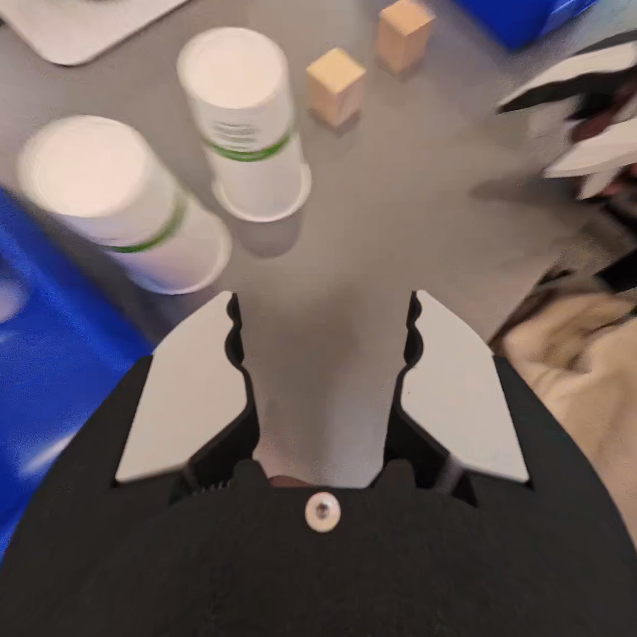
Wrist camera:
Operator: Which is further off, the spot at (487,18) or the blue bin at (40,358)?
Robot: the spot at (487,18)
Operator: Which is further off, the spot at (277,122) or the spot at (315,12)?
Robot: the spot at (315,12)
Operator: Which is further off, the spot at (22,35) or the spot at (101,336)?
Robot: the spot at (22,35)
